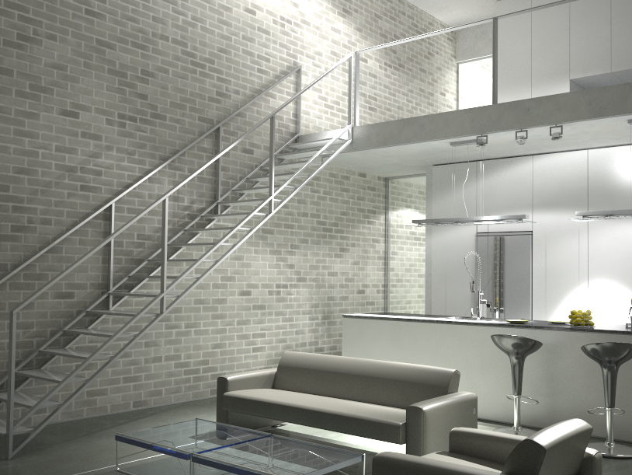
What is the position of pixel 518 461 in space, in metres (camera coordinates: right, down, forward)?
(0.91, 1.01, 3.10)

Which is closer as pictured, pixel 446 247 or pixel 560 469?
pixel 560 469

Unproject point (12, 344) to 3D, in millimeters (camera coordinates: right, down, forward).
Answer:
(-2312, 815, 5183)

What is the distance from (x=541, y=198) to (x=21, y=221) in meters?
5.99

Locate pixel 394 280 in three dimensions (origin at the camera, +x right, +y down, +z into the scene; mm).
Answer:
(1219, 663, 10676)

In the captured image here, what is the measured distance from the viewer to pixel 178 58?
7709 mm

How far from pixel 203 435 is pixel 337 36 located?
22.2ft

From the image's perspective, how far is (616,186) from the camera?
8066 mm

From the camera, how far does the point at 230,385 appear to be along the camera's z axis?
596 centimetres

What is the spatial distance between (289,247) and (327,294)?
1015 mm

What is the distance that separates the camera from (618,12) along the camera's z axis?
33.6 feet

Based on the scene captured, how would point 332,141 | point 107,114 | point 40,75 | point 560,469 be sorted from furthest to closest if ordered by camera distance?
1. point 332,141
2. point 107,114
3. point 40,75
4. point 560,469

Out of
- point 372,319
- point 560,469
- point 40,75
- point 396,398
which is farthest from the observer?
point 372,319

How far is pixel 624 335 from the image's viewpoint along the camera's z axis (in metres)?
6.12

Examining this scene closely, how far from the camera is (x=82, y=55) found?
266 inches

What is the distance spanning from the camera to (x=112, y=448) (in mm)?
5551

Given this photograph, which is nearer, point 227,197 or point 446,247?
point 227,197

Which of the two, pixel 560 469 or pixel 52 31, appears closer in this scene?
pixel 560 469

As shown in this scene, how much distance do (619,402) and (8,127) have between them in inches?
235

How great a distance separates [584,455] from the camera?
3550 mm

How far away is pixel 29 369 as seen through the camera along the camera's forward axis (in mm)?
6237

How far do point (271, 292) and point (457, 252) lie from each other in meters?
2.58

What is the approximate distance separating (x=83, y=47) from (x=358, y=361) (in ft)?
13.3
